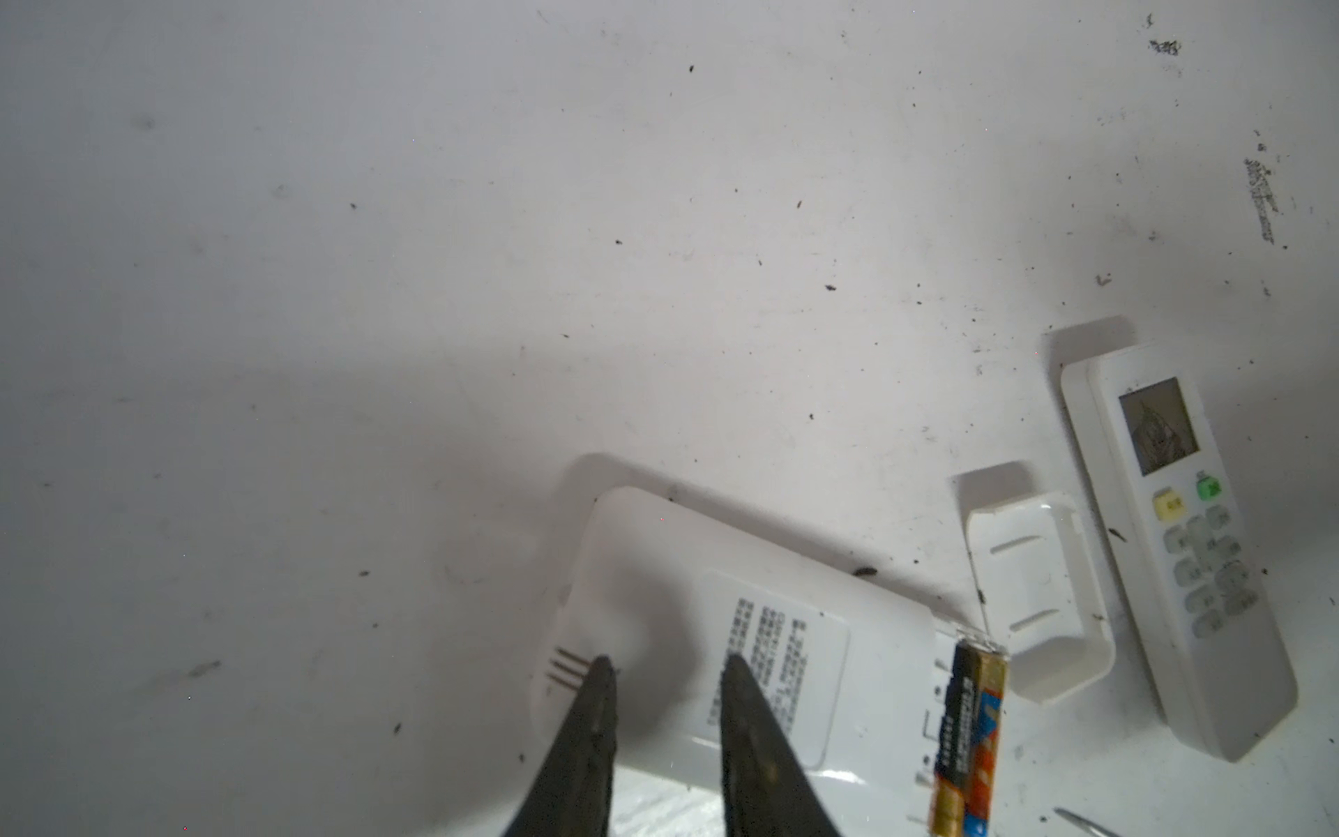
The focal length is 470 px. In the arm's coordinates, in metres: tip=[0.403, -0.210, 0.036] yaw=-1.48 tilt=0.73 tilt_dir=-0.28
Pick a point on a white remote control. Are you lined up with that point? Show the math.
White remote control: pixel (1211, 637)
Going straight down, the gripper lands at: (650, 667)
Gap right in the picture ≈ 0.194 m
Gap up in the picture ≈ -0.009 m, ignoring height (the point only appears above the landing spot because of the viewpoint)
Picture right, in the arm's axes = (cos(yaw), sin(yaw)) = (cos(-1.48), sin(-1.48)) = (0.091, -0.996)
Picture up, in the arm's axes = (-sin(yaw), cos(yaw)) = (0.996, 0.091)
Move = gap right × picture right + gap up × picture up = 0.194 × (0.091, -0.996) + (-0.009) × (0.996, 0.091) = (0.009, -0.194) m
Goal = tip + move = (0.403, -0.210) + (0.009, -0.194) = (0.412, -0.404) m
Distance to move = √(0.009² + (-0.194)²) = 0.194 m
Lined up (within 0.02 m)? 0.194 ≥ 0.02, so no
